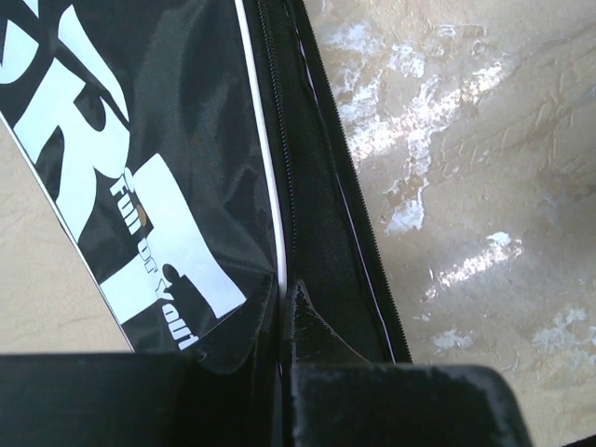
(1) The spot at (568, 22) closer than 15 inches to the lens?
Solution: Yep.
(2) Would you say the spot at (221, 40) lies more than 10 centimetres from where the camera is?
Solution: Yep.
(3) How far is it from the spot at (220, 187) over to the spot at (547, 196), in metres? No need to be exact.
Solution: ~0.16 metres.
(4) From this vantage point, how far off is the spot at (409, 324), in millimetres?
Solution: ~196 millimetres.
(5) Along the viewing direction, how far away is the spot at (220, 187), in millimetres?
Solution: ~174 millimetres.
